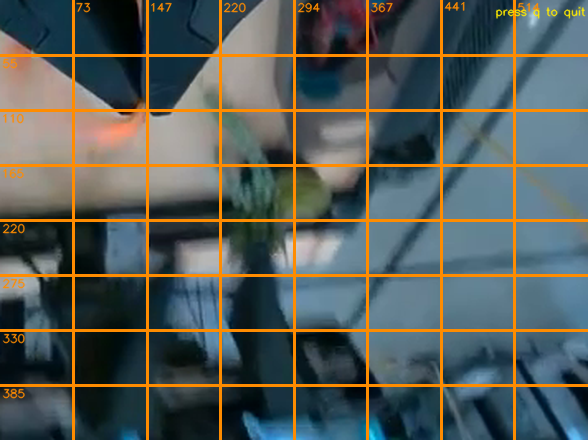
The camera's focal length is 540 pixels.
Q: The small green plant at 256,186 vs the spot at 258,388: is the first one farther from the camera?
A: Yes
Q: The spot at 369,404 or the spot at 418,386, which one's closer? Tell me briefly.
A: Looks like the spot at 369,404.
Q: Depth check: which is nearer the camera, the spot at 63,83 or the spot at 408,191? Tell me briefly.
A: The closer one is the spot at 63,83.
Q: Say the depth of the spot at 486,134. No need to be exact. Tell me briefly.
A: It's 2197 mm away.
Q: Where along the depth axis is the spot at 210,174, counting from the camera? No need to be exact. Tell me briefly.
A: It's about 630 mm away.
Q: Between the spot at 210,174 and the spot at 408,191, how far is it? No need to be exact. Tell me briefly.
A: They're about 1825 mm apart.
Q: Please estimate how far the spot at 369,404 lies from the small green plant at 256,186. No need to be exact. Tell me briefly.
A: The distance is about 350 mm.
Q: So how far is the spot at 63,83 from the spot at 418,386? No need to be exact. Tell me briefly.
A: Just about 4600 mm.
